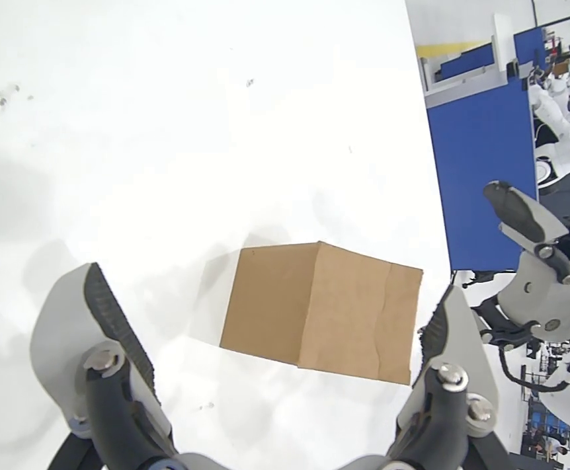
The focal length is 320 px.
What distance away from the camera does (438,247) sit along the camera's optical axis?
61.2 centimetres

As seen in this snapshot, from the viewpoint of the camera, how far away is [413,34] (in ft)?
8.145

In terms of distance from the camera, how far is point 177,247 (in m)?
0.215

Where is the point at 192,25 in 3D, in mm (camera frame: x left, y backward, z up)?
(66, -239, 149)

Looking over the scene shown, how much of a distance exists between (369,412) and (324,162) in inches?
12.71

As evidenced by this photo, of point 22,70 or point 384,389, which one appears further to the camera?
point 384,389

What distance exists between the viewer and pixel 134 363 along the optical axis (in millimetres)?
79

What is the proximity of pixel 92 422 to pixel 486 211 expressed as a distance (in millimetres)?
1240

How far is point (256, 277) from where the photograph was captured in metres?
0.232

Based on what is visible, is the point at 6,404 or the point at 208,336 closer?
the point at 6,404

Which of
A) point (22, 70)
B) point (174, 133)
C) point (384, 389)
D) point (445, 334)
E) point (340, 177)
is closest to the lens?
point (445, 334)

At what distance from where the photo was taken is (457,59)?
107.50 inches

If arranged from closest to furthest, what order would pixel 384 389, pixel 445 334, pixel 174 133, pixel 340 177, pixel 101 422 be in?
pixel 101 422 < pixel 445 334 < pixel 174 133 < pixel 340 177 < pixel 384 389

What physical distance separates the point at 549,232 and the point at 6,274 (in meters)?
0.320

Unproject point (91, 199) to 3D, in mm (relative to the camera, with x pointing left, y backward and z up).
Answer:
(109, -178, 20)

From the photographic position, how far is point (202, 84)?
9.52 inches

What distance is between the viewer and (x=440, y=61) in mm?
2845

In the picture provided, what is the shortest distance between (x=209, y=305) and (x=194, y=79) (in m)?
0.162

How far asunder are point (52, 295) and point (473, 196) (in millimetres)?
1220

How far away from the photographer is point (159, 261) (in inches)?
8.08

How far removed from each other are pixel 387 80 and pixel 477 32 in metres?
4.436

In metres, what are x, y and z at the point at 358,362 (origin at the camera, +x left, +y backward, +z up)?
(-0.050, -0.206, -0.086)

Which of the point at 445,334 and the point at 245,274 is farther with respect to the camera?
the point at 245,274
